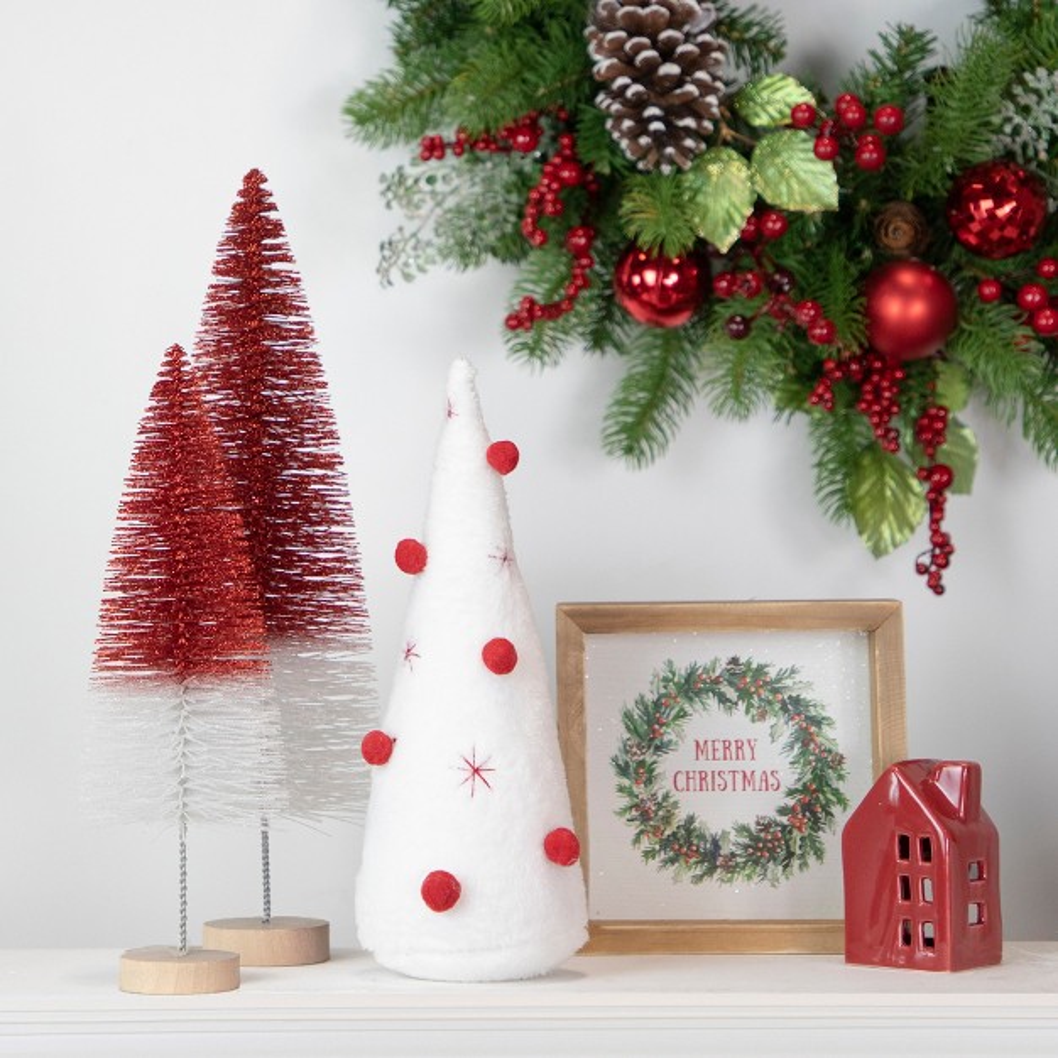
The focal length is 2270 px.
### What depth does the camera see the red ceramic house located at (x=923, y=871) at in m?
1.26 m from the camera.

### From this photo, how wide is the red ceramic house located at (x=923, y=871) in m?
Probably around 0.09 m.

### Is the matte red bauble located at (x=908, y=310) small enough across to fit a 0.1 m opening?
Yes

### Width of the red ornament ball located at (x=659, y=286) please. (in m)
Best guess: 0.06 m.

